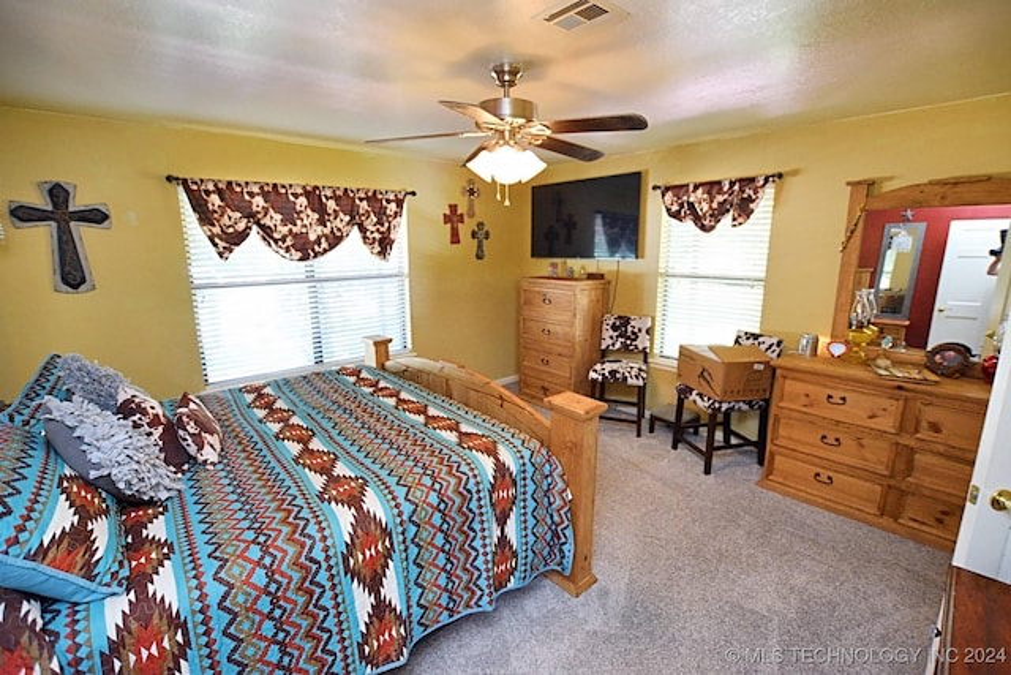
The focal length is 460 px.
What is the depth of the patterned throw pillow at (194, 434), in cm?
173.3
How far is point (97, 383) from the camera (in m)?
1.819
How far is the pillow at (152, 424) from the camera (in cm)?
166.0
